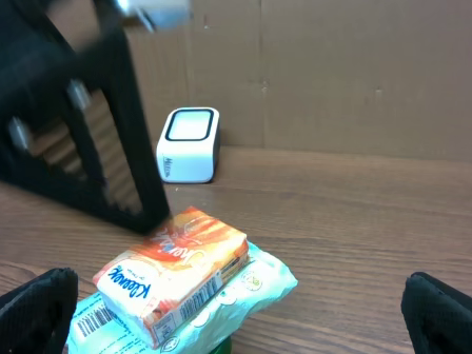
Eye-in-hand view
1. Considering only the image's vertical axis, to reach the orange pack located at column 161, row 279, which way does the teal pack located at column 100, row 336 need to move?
Up.
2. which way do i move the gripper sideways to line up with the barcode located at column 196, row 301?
Left.
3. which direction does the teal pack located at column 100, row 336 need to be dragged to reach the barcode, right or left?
Right.
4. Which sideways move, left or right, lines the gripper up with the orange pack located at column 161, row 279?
Left.
